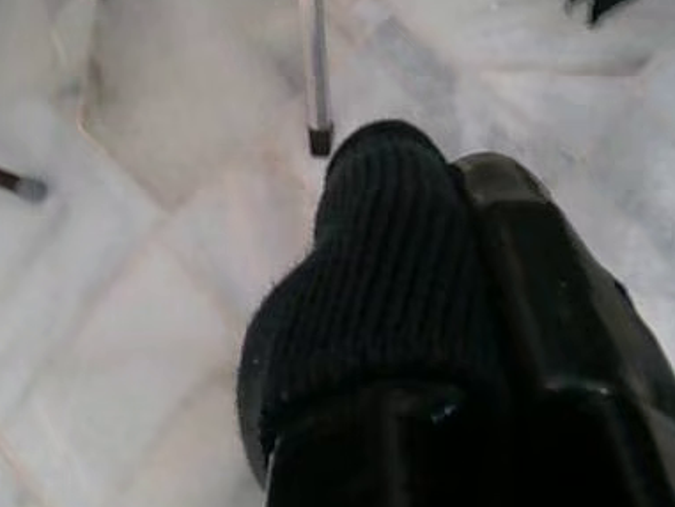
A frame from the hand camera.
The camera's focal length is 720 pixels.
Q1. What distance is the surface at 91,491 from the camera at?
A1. Approximately 27.5 inches

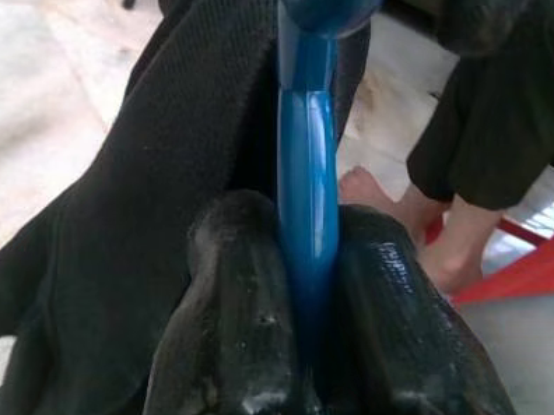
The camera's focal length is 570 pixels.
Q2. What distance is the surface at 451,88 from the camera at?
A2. Approximately 32.4 inches

